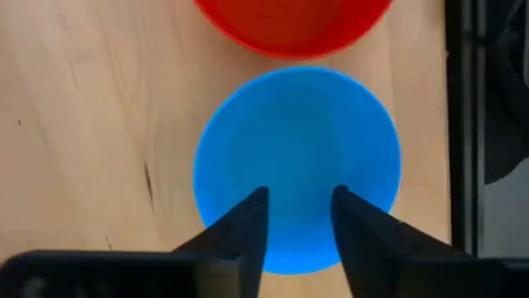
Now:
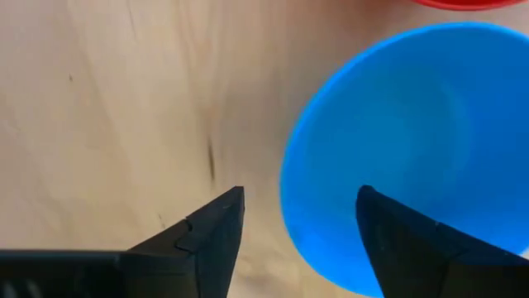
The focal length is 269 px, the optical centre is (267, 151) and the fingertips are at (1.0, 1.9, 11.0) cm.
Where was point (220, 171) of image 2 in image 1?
[156, 189]
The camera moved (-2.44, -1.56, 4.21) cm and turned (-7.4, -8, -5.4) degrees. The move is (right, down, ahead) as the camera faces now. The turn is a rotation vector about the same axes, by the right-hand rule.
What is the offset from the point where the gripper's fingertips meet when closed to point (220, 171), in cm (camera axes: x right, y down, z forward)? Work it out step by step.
Match in image 1: (156, 189)
Lens distortion: small
With the camera's turn undone = (156, 189) rotated by (7.4, 8, 5.4) degrees = (197, 145)
Parallax in y = 145 - 171 = -26 px
Pixels from centre = 145 - 151 = -6 px
Depth = (focal length * move down - pixels from centre * move ahead) / parallax = (269 * (-1.56) - (-6) * 4.21) / (-26) = (-419.64 - (-25.26)) / (-26) = -394.38 / (-26) = 15.2 cm
Right of the camera = (x - centre x) * depth / focal length = (220 - 267) * 15.2 / 269 = -2.7 cm
Down from the camera = (y - centre y) * depth / focal length = (171 - 151) * 15.2 / 269 = 1.1 cm
From the fingertips = (right, down, depth) - fingertips = (-2.7, 1.1, 15.2) - (1.0, 1.9, 11.0) = (-3.7, -0.8, 4.2) cm
Between the fingers? no
